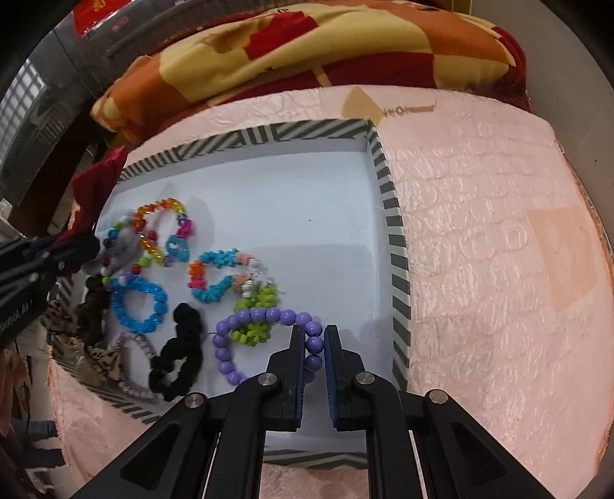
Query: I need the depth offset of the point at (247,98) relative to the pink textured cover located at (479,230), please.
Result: 58 millimeters
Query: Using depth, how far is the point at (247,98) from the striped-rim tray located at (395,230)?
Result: 226 millimeters
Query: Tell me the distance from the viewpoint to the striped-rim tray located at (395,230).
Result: 125 millimeters
